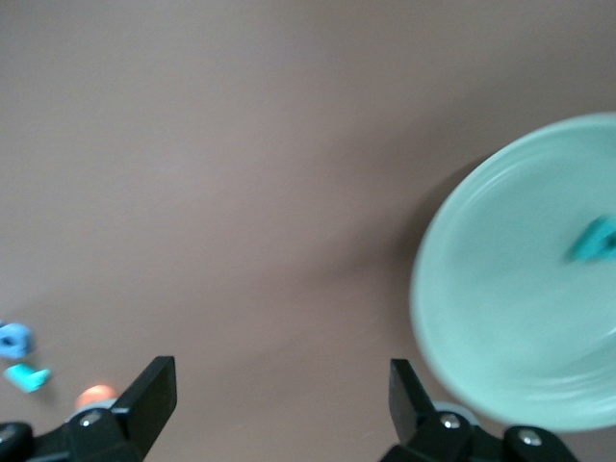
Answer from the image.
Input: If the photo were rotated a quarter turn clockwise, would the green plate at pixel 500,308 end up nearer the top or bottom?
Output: bottom
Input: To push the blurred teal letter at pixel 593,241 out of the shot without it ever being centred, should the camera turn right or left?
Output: left
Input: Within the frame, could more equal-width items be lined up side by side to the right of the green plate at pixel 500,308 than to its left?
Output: no
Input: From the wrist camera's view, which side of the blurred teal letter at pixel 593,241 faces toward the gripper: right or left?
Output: left
